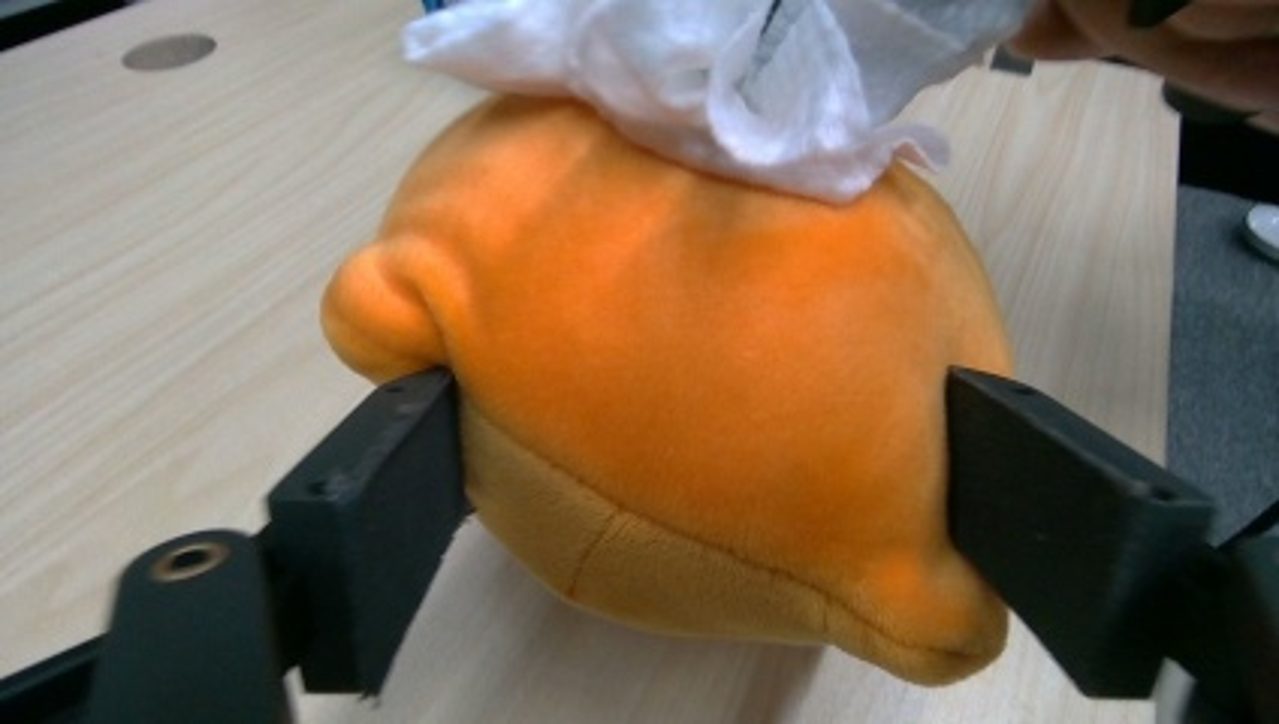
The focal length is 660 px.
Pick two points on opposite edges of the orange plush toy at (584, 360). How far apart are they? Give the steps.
Actual size ≈ 8.6 cm
Endpoints: (325, 308), (943, 432)
Apparent size = √((943 − 325)² + (432 − 308)²) = 630 px
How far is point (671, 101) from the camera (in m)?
0.08
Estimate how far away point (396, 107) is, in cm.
33.5
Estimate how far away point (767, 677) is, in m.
0.16
